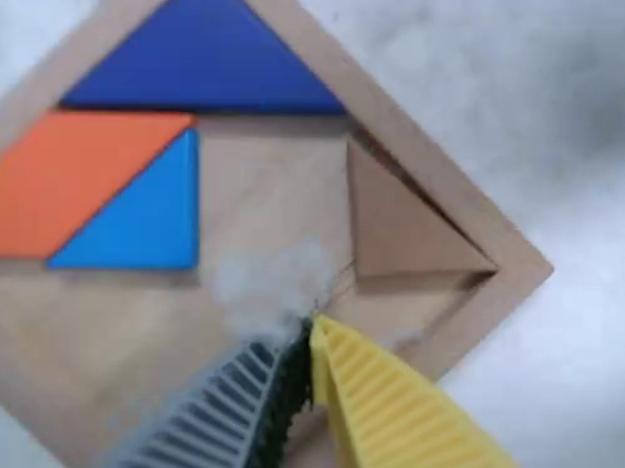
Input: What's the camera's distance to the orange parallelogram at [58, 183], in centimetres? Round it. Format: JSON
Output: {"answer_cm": 14}
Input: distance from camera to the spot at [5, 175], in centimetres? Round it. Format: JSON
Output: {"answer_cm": 14}
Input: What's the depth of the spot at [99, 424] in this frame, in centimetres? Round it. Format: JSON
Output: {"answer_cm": 15}
